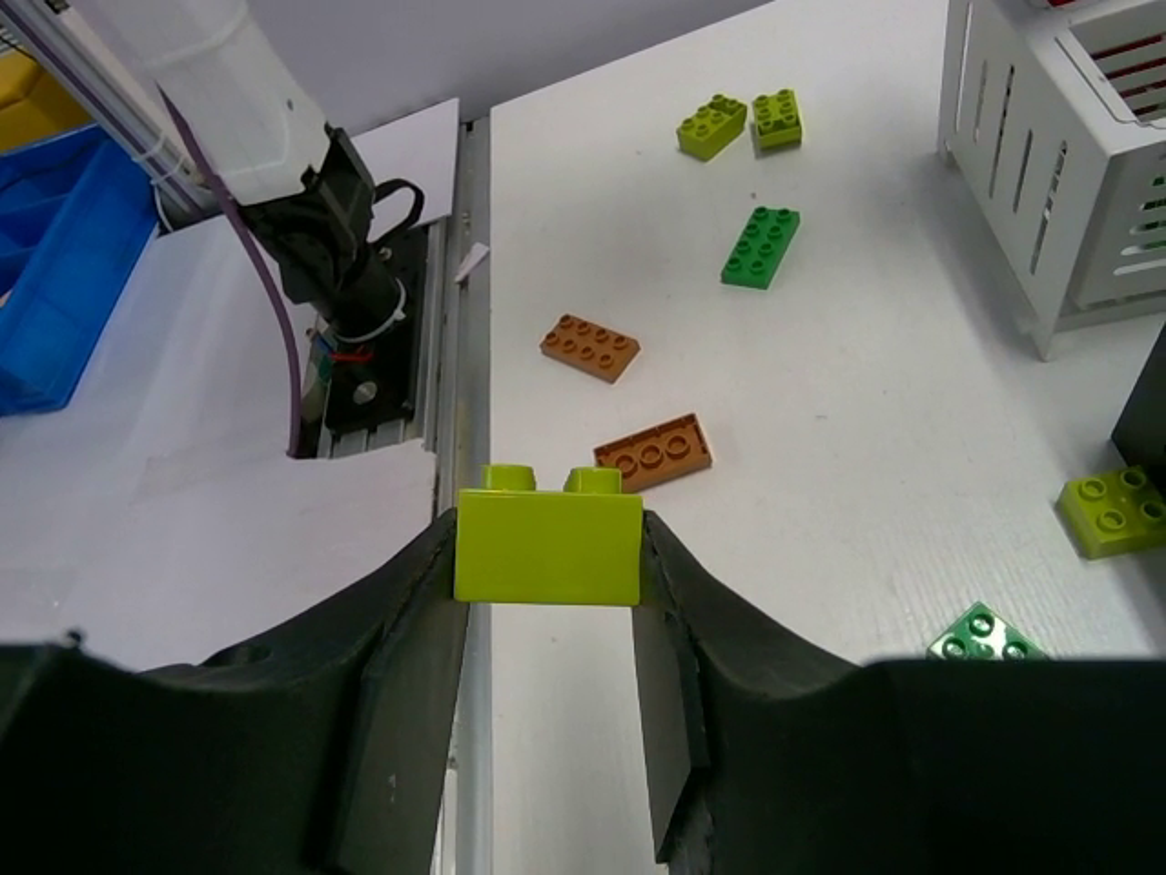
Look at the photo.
Input: If this photo were printed across a two-page spread, which page would the green brick at pixel (762, 245) be on, left or right?
Options: right | left
Output: right
Input: Laying a cloth over one half of the frame, right or left, which half leaves the part of the white container at pixel (1053, 82) covered?
Options: right | left
Output: right
Input: For a person facing the camera, which one is on their left, the green lego at pixel (536, 547) or the green brick at pixel (762, 245)?
Options: the green lego | the green brick
Output: the green brick
Input: If a scanner read this picture from top to bottom, which of the yellow-green brick at pixel (775, 110) or the green lego at pixel (536, 547) would get scanned first?
Options: the yellow-green brick | the green lego
Output: the yellow-green brick
Input: After turning this image a quarter turn clockwise, is the yellow-green brick at pixel (775, 110) above or below the green lego at pixel (536, 547)?
Options: above | below
Output: below
